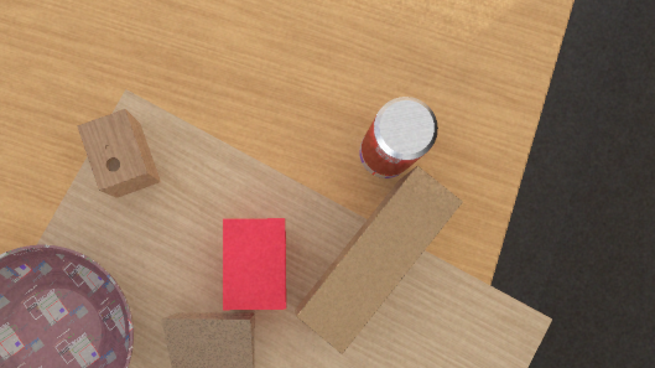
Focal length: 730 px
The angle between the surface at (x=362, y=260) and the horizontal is 0°.
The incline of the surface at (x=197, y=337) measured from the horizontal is 52°.
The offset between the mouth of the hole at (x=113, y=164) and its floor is 1.0 centimeters.
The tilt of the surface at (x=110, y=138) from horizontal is 1°.
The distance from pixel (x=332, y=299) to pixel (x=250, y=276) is 8.5 centimeters.
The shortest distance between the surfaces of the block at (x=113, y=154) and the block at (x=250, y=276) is 7.9 centimeters.
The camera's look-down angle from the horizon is 83°.
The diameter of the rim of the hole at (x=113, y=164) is 1.3 centimeters.
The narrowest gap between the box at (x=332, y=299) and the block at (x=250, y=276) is 0.9 centimeters.
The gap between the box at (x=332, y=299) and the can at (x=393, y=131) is 0.4 centimeters.
